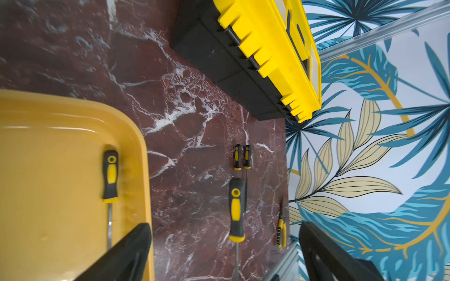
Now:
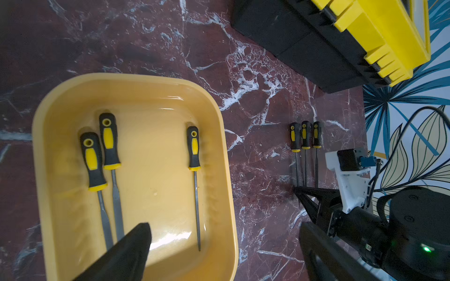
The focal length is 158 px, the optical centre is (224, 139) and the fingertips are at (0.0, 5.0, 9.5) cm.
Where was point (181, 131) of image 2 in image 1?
[97, 155]
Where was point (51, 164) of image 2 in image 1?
out of view
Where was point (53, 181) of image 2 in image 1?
out of view
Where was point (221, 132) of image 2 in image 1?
[142, 159]
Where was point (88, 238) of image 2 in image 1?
out of view
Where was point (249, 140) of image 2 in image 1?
[182, 163]
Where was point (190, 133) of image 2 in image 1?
[107, 159]
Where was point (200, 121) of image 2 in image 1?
[121, 144]
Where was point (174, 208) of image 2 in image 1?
[74, 253]
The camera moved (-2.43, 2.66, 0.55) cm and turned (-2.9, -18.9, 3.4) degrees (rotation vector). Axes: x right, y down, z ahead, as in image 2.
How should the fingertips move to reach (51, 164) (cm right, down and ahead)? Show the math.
In image 1: out of view, so can't triangulate
Depth: about 12.8 cm
Right of the camera: about -14.1 cm
Down from the camera: about 1.9 cm
From the fingertips = (right, down, depth) - fingertips = (-14.1, 1.9, 12.8) - (0.0, 5.0, 9.5) = (-14.1, -3.1, 3.3) cm
Would closing now pinch that exact spot? no
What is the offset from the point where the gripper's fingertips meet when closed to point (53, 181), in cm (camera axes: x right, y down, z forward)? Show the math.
In image 1: out of view, so can't triangulate
Depth: about 12.8 cm
Right of the camera: about -13.9 cm
Down from the camera: about 3.2 cm
From the fingertips = (right, down, depth) - fingertips = (-13.9, 3.2, 12.8) - (0.0, 5.0, 9.5) = (-13.9, -1.8, 3.3) cm
Would closing now pinch that exact spot? no
